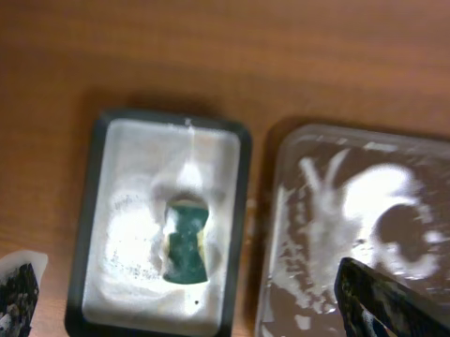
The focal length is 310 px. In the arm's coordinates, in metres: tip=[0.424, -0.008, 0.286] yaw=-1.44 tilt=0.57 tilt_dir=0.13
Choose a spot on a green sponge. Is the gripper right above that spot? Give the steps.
Green sponge: at (187, 245)
Spot straight below the gripper: (187, 224)
Error right in the image ≈ 0.000 m
Error up in the image ≈ -0.025 m
Image right, in the arm's axes = (cos(yaw), sin(yaw)) = (cos(-1.44), sin(-1.44)) = (0.130, -0.991)
Image up, in the arm's axes = (-sin(yaw), cos(yaw)) = (0.991, 0.130)
Move = error right · image right + error up · image up = 0.000 · (0.130, -0.991) + (-0.025) · (0.991, 0.130) = (-0.025, -0.003) m
Goal = tip + move = (0.424, -0.008) + (-0.025, -0.003) = (0.399, -0.011) m
Distance to move = √((-0.025)² + (-0.003)²) = 0.025 m
Lined up (within 0.02 m)? 0.025 ≥ 0.02, so no
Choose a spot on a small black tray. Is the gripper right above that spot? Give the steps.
Small black tray: at (89, 235)
Spot straight below the gripper: (187, 224)
Error right in the image ≈ -0.121 m
Error up in the image ≈ -0.017 m
Image right, in the arm's axes = (cos(yaw), sin(yaw)) = (cos(-1.44), sin(-1.44)) = (0.130, -0.991)
Image up, in the arm's axes = (-sin(yaw), cos(yaw)) = (0.991, 0.130)
Move = error right · image right + error up · image up = -0.121 · (0.130, -0.991) + (-0.017) · (0.991, 0.130) = (-0.033, 0.118) m
Goal = tip + move = (0.424, -0.008) + (-0.033, 0.118) = (0.391, 0.110) m
Distance to move = √((-0.033)² + 0.118²) = 0.123 m
Lined up (within 0.02 m)? 0.123 ≥ 0.02, so no
